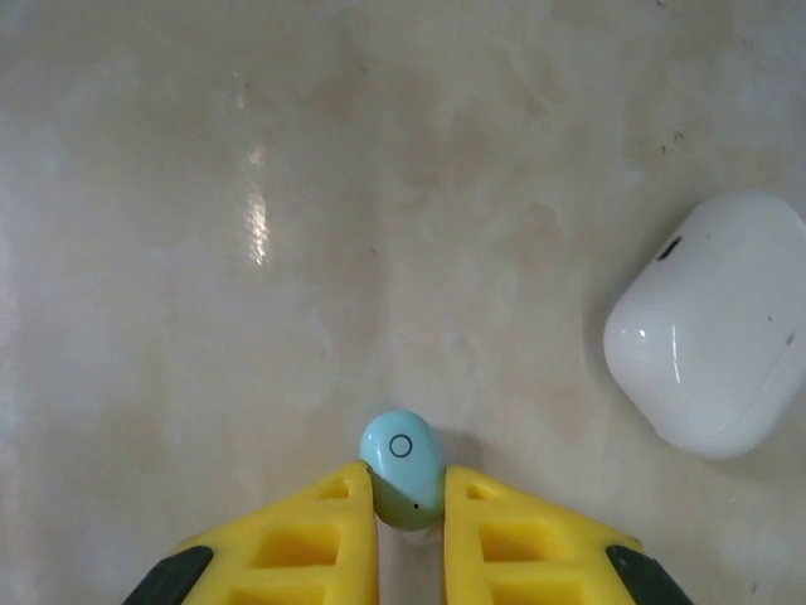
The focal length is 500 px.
1. Please report the distance between the lens and the small light blue plastic earbud located at (401, 450). No need to be exact. Answer in a sentence.
The distance between the lens and the small light blue plastic earbud located at (401, 450) is 0.09 m.
2. Give me a length estimate for the small light blue plastic earbud located at (401, 450). No need to be exact. Answer in a sentence.
At its longest, the small light blue plastic earbud located at (401, 450) measures roughly 0.02 m.
3. Checking: how far is the small light blue plastic earbud located at (401, 450) from the charging case located at (707, 333)? No need to be exact. Answer in a sentence.
A straight line from the small light blue plastic earbud located at (401, 450) to the charging case located at (707, 333) would be 0.07 m long.
4. What distance separates the charging case located at (707, 333) from the camera? No need to be exact. Answer in a sentence.
The camera sees the charging case located at (707, 333) at a depth of 0.10 m.
